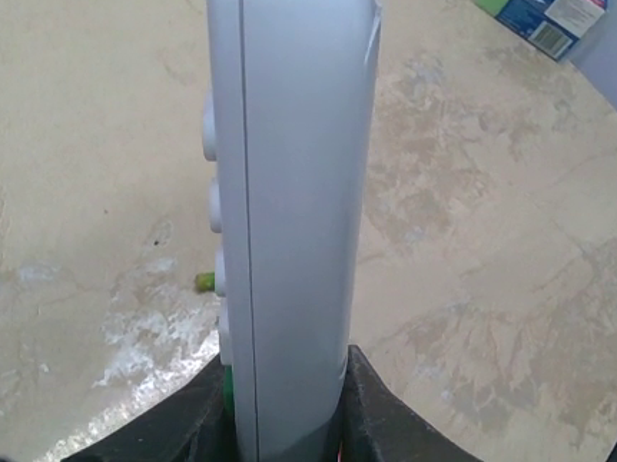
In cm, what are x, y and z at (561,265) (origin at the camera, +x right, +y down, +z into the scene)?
(22.6, 3.1, 48.8)

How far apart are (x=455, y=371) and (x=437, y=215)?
133 millimetres

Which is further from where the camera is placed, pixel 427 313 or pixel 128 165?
pixel 427 313

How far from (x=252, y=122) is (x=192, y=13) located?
0.46 meters

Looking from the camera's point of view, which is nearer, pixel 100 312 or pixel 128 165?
pixel 100 312

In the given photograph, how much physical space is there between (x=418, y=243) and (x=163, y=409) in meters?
0.37

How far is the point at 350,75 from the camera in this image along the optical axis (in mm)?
64

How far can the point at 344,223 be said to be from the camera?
7.4cm

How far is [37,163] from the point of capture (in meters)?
0.36

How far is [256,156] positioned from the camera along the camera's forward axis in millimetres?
66

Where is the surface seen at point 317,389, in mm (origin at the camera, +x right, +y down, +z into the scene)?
(1, 26, 89)

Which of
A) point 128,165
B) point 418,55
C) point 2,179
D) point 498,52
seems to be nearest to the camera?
point 2,179

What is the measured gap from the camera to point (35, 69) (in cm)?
39.9

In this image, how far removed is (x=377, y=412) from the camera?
0.305 ft

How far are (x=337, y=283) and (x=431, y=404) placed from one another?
12.96 inches

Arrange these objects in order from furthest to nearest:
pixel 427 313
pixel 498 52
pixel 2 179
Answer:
pixel 498 52, pixel 427 313, pixel 2 179

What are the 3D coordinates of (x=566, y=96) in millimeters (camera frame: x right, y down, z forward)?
(288, -150, 620)

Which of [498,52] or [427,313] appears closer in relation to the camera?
[427,313]

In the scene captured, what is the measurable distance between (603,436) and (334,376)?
0.42 metres

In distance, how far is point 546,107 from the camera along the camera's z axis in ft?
1.95

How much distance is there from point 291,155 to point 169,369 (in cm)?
28.9

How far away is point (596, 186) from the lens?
562 mm

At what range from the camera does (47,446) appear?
28.9 centimetres
